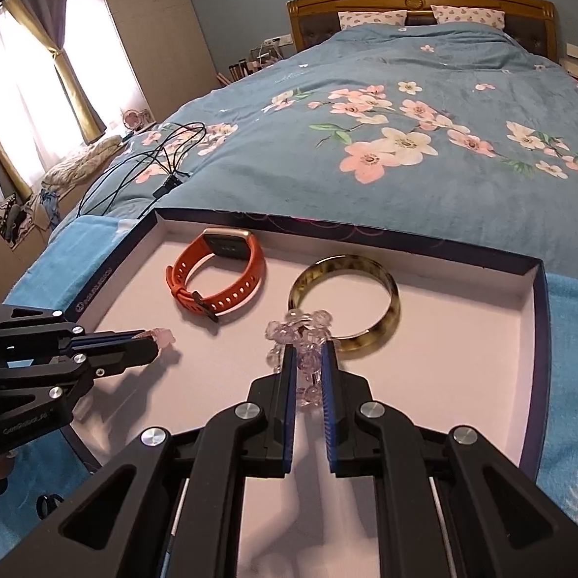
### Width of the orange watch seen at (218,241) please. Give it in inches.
around 2.5 inches

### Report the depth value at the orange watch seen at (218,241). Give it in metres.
around 0.204 metres

